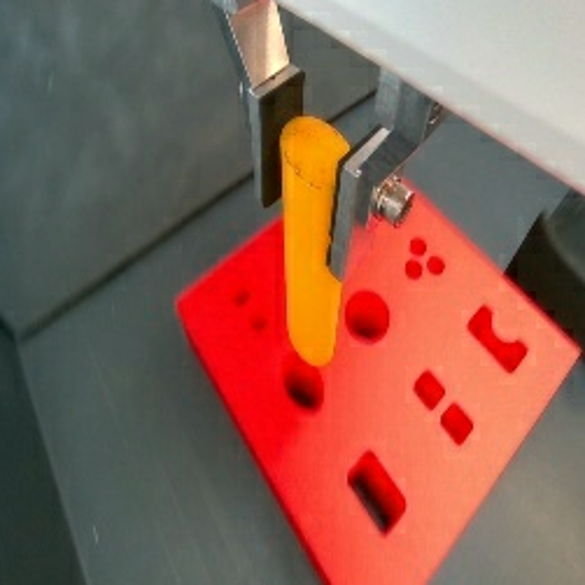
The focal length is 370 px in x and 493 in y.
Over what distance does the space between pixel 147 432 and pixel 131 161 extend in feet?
0.666

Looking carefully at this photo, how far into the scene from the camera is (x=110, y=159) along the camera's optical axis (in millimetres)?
358

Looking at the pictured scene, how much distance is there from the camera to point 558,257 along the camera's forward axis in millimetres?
315

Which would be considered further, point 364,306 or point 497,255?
point 497,255

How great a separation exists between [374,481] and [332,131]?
0.203 m

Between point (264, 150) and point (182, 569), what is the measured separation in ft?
0.783

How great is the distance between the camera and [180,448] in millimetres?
300

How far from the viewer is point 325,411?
26.3 centimetres

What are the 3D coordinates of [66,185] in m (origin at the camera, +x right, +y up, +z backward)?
(-0.216, 0.077, -0.343)

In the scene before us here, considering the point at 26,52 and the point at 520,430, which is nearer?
the point at 520,430

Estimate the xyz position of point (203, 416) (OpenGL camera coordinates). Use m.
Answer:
(-0.076, -0.080, -0.312)

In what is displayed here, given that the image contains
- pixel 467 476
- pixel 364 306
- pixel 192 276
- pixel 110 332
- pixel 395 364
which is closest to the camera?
pixel 467 476

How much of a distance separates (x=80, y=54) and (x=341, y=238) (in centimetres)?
33.8

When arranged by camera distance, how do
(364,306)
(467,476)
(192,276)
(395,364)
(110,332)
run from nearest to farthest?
(467,476)
(395,364)
(364,306)
(110,332)
(192,276)

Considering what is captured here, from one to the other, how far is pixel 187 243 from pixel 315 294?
262mm

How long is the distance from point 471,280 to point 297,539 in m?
0.213

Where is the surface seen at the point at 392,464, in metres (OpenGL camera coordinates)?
(0.068, -0.087, -0.247)

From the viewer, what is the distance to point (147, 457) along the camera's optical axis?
29.7cm

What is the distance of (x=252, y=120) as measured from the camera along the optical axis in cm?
13.6

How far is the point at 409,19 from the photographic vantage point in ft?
0.224

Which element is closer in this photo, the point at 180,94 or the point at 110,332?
the point at 110,332

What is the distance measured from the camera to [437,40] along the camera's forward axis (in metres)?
0.066

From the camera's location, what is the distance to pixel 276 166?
150mm
